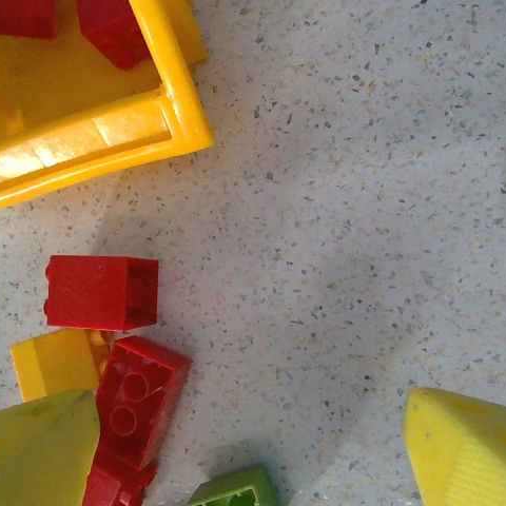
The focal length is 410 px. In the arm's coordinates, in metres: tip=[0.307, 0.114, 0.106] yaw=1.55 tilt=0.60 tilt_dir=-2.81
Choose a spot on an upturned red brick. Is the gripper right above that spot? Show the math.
Upturned red brick: pixel (138, 397)
Spot straight below the gripper: (297, 354)
Error right in the picture ≈ -0.067 m
Error up in the picture ≈ -0.017 m
Picture right, in the arm's axes = (cos(yaw), sin(yaw)) = (cos(1.55), sin(1.55)) = (0.021, 1.000)
Picture up, in the arm's axes = (-sin(yaw), cos(yaw)) = (-1.000, 0.021)
Move = error right · picture right + error up · picture up = -0.067 · (0.021, 1.000) + (-0.017) · (-1.000, 0.021) = (0.016, -0.067) m
Target = tip + move = (0.307, 0.114) + (0.016, -0.067) = (0.323, 0.047) m
Distance to move = √(0.016² + (-0.067)²) = 0.069 m
Lined up (within 0.02 m)? 0.069 ≥ 0.02, so no
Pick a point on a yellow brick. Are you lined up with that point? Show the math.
Yellow brick: pixel (55, 361)
Spot straight below the gripper: (297, 354)
Error right in the picture ≈ -0.105 m
Error up in the picture ≈ -0.002 m
Picture right, in the arm's axes = (cos(yaw), sin(yaw)) = (cos(1.55), sin(1.55)) = (0.021, 1.000)
Picture up, in the arm's axes = (-sin(yaw), cos(yaw)) = (-1.000, 0.021)
Move = error right · picture right + error up · picture up = -0.105 · (0.021, 1.000) + (-0.002) · (-1.000, 0.021) = (0.000, -0.105) m
Target = tip + move = (0.307, 0.114) + (0.000, -0.105) = (0.307, 0.009) m
Distance to move = √(0.000² + (-0.105)²) = 0.105 m
Lined up (within 0.02 m)? 0.105 ≥ 0.02, so no
